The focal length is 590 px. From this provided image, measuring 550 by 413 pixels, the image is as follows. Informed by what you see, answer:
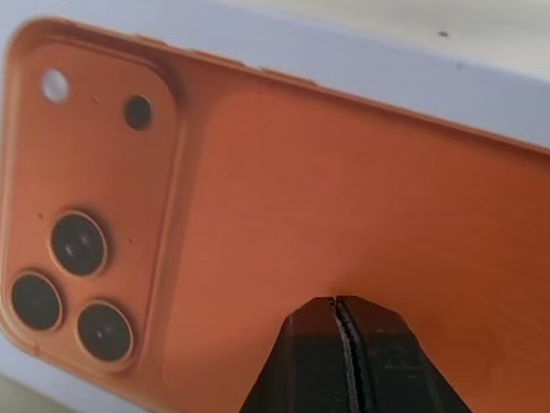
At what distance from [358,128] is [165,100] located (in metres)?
0.036

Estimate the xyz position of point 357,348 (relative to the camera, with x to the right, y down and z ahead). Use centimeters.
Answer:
(1.0, 1.8, 7.3)

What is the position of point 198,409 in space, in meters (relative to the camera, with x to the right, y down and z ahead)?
(-0.015, 0.041, 0.115)

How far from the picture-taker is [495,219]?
91 millimetres

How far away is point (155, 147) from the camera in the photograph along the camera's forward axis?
11.1 cm

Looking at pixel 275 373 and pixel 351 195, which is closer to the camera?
pixel 275 373

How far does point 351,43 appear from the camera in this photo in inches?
3.74

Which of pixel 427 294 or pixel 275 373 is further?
pixel 427 294

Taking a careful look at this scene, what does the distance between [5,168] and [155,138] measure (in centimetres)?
3.8

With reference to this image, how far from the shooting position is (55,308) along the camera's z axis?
0.126m

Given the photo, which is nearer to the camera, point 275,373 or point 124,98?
point 275,373

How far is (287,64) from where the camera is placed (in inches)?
3.92

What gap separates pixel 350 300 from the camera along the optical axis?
0.306 feet

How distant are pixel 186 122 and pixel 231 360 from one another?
0.046 m

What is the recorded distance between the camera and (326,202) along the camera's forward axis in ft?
0.329

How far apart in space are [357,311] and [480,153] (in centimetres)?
3.1

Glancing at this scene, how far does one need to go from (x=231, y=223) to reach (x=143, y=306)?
2.7 cm

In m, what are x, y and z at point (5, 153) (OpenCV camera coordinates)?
(-0.057, -0.011, 0.125)

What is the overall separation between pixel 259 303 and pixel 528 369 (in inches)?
1.86

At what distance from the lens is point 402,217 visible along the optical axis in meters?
0.095

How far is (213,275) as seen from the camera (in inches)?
4.36
